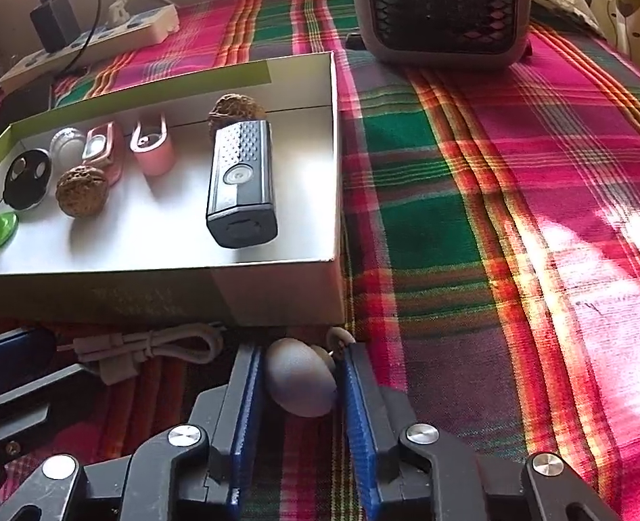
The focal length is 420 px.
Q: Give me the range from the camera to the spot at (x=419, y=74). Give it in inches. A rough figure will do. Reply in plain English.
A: Approximately 10 inches.
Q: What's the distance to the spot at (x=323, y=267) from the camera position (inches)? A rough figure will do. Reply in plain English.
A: 5 inches or so.
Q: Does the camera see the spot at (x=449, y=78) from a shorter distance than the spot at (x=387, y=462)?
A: no
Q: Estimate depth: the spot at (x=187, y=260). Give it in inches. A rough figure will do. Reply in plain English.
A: 7 inches from the camera.
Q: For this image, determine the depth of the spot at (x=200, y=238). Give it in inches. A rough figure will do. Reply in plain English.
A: 7 inches from the camera.
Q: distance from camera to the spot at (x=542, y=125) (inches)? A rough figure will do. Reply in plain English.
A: It's roughly 8 inches from the lens.
